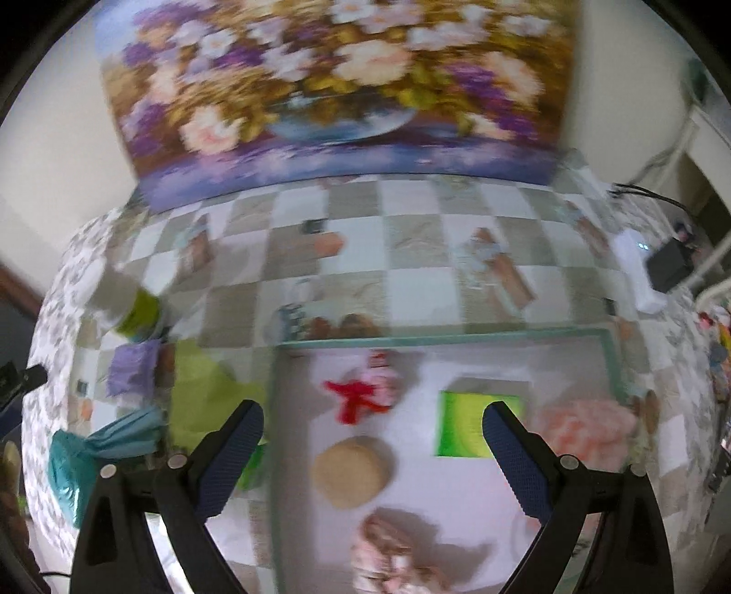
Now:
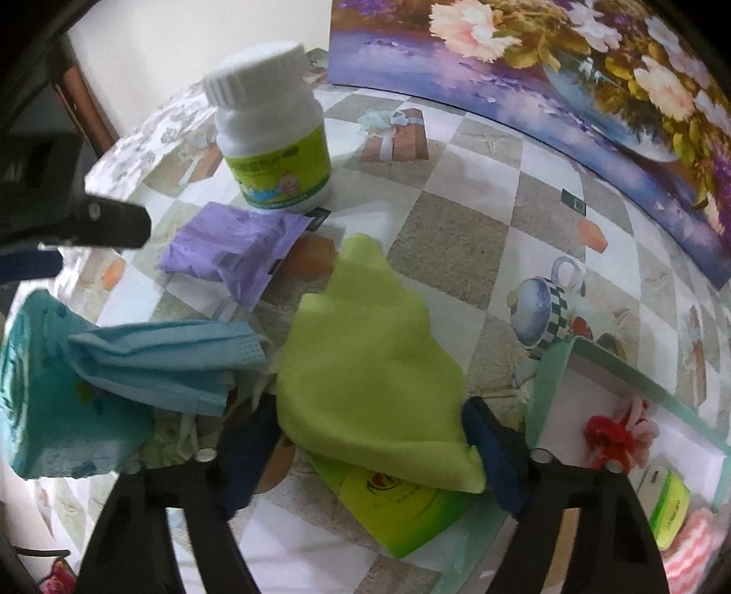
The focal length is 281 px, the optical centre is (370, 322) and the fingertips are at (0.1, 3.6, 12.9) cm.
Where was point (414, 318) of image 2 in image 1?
[216, 371]
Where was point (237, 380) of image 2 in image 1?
[161, 433]
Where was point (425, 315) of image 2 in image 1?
[221, 367]
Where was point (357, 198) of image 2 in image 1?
[182, 310]
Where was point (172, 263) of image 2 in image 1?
[113, 390]
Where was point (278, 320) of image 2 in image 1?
[168, 397]
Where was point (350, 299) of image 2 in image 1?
[187, 374]
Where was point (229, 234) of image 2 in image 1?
[131, 364]
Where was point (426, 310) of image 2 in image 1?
[222, 364]
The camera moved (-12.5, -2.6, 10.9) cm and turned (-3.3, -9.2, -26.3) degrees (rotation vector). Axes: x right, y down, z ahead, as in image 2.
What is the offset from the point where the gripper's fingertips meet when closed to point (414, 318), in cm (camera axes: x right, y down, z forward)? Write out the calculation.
Match in image 1: (216, 371)
Lens distortion: too large to triangulate
Depth ~ 12.3 cm
Right of the camera = (x - centre x) * depth / focal length = (414 - 370) * 12.3 / 281 = 1.9 cm
Down from the camera = (y - centre y) * depth / focal length = (318 - 322) * 12.3 / 281 = -0.2 cm
Offset = (right, down, depth) - fingertips = (1.9, -0.2, 12.3) - (0.1, 3.6, 12.9) = (1.8, -3.8, -0.6) cm
Between the fingers? no
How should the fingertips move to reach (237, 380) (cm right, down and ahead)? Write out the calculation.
Match in image 1: (161, 433)
Lens distortion: noticeable, but triangulation still works here
Without the rotation = (161, 433) rotated by (3.3, 9.2, 26.3) degrees = (205, 323)
Parallax in y = 323 - 380 = -57 px
Pixels from centre = 323 - 322 = 1 px
Depth = (focal length * move down - pixels from centre * move ahead) / parallax = (281 * (-2.6) - 1 * 10.9) / (-57) = (-730.6 - 10.9) / (-57) = -741.5 / (-57) = 13.0 cm
Right of the camera ~ -6.8 cm
Down from the camera ~ 3.0 cm
Offset = (right, down, depth) - fingertips = (-6.8, 3.0, 13.0) - (0.1, 3.6, 12.9) = (-6.9, -0.6, 0.1) cm
Between the fingers? no
